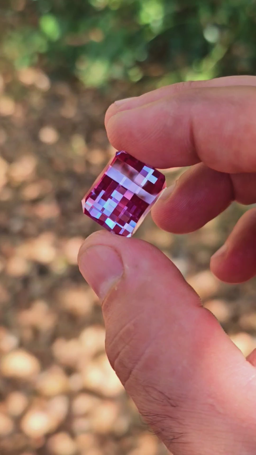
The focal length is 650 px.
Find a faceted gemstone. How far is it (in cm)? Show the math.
Location: (123, 193)
Edges: (99, 224), (147, 165)
Apparent size = sqrt((147 - 99)**2 + (224 - 165)**2) = 76 px
Physical size ~ 1.7 cm
Distance = focal length * physical size / apparent size = 650 * 1.7 / 76 = 14.5 cm
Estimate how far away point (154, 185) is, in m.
0.150
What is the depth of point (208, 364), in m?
0.141
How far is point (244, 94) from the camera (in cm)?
15.7
